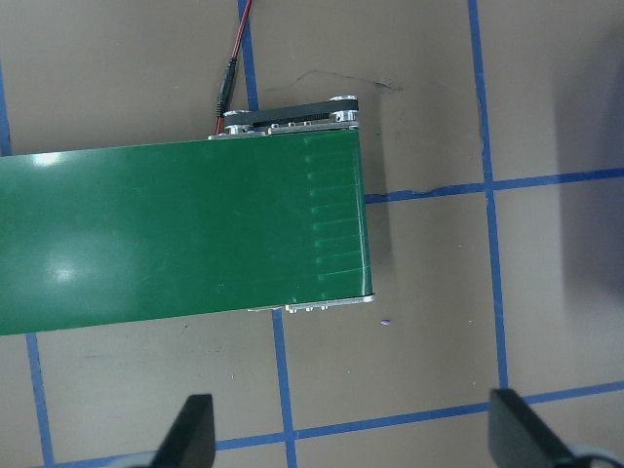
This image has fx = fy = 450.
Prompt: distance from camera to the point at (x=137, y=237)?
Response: about 38.2 centimetres

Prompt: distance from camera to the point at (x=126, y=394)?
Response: about 45.5 centimetres

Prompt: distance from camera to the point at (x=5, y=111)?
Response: about 42.9 centimetres

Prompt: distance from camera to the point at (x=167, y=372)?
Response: about 45.8 centimetres

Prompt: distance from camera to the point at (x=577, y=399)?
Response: about 50.1 centimetres

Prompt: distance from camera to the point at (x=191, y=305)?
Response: about 38.6 centimetres

